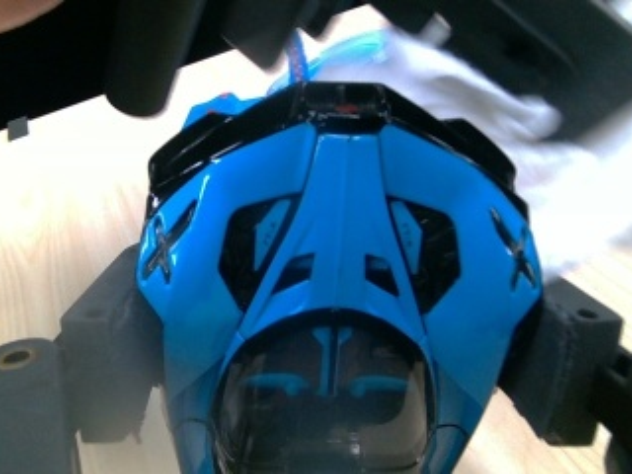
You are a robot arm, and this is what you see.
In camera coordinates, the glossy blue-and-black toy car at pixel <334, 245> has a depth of 64mm.
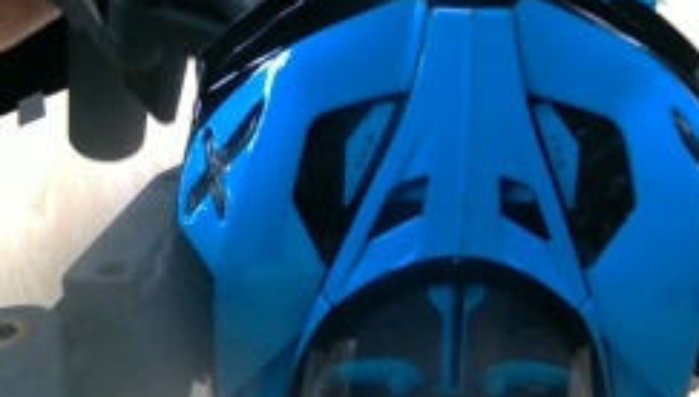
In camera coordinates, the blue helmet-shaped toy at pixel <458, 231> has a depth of 66mm.
